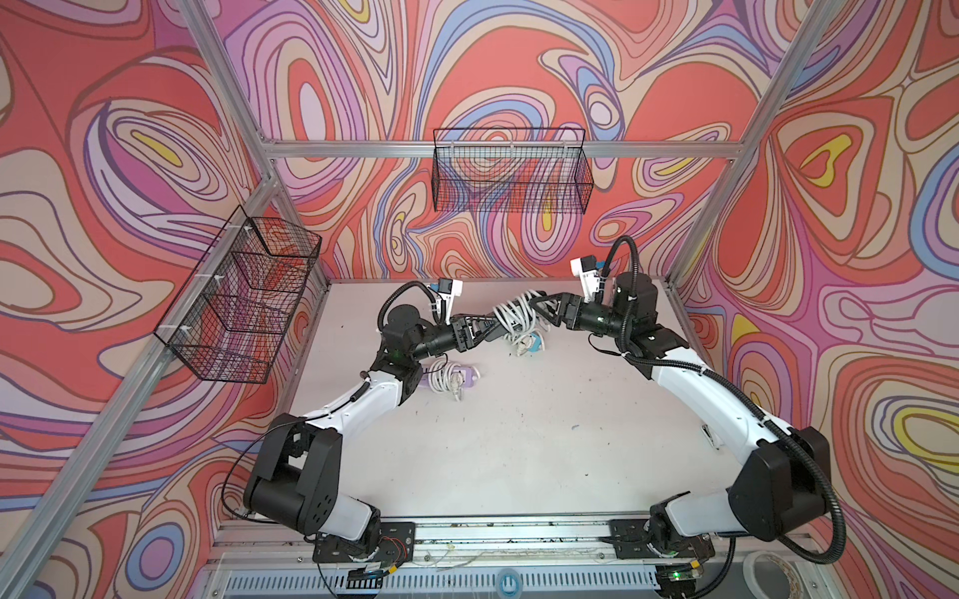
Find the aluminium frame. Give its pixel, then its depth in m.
(94, 456), 0.498 m
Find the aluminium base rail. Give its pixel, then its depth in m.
(535, 559), 0.738 m
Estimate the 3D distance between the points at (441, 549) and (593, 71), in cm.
107.1
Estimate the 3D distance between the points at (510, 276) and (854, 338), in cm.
85.1
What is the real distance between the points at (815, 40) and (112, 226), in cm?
130.4
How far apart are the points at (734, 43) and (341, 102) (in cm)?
86.3
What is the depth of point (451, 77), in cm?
81.7
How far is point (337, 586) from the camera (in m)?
0.700
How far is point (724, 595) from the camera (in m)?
0.693
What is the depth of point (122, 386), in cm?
55.9
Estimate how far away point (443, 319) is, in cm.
68.5
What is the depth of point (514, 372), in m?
1.005
